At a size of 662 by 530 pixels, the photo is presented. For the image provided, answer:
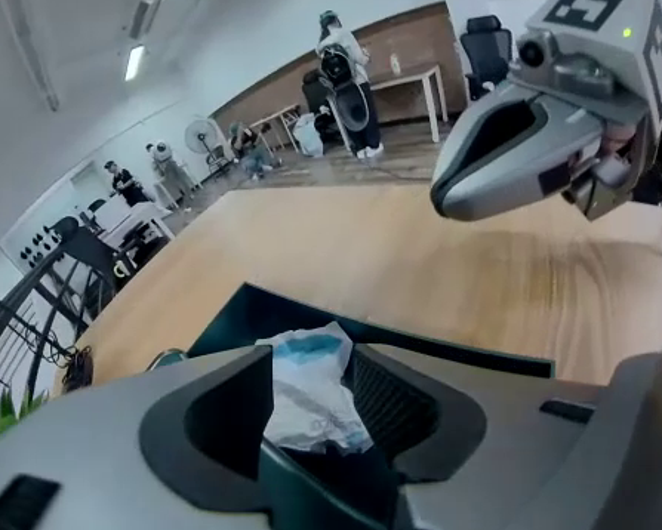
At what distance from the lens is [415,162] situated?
193.9 cm

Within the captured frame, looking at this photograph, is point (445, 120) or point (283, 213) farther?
point (445, 120)

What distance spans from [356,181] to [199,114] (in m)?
4.907

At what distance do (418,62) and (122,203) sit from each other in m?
3.728

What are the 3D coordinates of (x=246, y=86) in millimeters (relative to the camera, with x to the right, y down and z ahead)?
(-1579, -3309, 3223)

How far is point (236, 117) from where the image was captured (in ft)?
13.292

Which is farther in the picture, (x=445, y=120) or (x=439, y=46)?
(x=445, y=120)

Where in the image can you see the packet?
(313, 381)

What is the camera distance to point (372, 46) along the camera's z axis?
2.038 m

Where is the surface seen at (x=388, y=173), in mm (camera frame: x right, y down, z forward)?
(557, -858, 1977)

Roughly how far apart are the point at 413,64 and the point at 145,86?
17.512 feet

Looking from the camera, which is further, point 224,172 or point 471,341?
point 224,172

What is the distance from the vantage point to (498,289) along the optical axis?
0.183 metres

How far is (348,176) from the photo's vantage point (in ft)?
7.298

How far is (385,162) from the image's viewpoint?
215.9 cm

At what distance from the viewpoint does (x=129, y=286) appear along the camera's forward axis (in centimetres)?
50.2

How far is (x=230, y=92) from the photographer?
3.453 metres

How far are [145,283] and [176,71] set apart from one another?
239.84 inches
